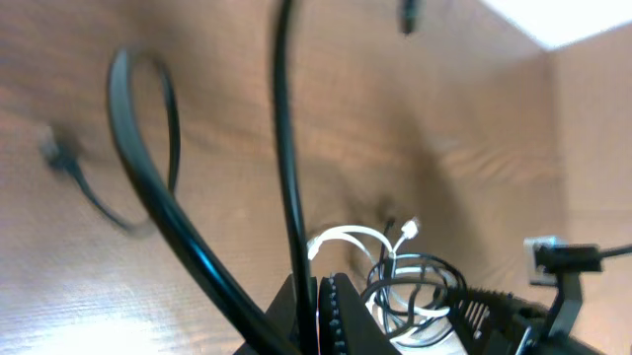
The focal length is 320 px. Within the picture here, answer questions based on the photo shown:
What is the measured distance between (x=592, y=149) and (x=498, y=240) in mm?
384

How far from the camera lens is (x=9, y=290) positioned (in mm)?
193

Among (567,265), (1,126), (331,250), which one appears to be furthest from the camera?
(331,250)

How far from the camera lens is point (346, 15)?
38.5cm

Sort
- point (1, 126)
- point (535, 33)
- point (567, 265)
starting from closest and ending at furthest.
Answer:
1. point (1, 126)
2. point (567, 265)
3. point (535, 33)

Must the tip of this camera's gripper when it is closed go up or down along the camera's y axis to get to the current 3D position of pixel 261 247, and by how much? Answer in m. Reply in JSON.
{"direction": "down", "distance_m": 0.030}

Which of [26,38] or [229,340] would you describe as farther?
[229,340]

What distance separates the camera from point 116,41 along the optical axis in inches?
9.37

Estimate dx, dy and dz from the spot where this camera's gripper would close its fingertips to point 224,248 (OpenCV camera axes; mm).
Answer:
(-80, 27, 180)

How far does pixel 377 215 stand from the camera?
390 millimetres

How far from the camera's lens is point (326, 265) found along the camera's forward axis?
1.105ft

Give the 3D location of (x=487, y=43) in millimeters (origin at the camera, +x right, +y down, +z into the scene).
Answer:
(322, -256, 606)

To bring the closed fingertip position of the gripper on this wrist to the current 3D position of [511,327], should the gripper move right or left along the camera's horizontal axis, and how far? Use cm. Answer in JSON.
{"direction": "right", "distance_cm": 15.3}

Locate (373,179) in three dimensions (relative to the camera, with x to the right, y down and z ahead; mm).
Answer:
(67, 3, 392)

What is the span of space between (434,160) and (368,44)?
19.0 centimetres

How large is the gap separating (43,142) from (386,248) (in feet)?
1.116

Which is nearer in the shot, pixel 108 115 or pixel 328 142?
pixel 108 115

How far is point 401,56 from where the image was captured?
44.4cm

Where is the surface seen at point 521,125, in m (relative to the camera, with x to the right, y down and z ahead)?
(0.429, -0.110, 0.671)

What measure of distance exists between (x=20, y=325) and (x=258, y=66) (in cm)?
26.0

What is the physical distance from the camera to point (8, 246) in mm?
195

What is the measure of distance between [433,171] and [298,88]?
24.4 centimetres

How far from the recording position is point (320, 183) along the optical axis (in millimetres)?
342

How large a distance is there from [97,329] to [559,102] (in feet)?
3.178

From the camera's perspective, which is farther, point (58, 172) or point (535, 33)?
point (535, 33)

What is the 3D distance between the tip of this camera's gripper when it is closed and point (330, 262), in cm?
25.2

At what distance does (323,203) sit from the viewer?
0.342 meters
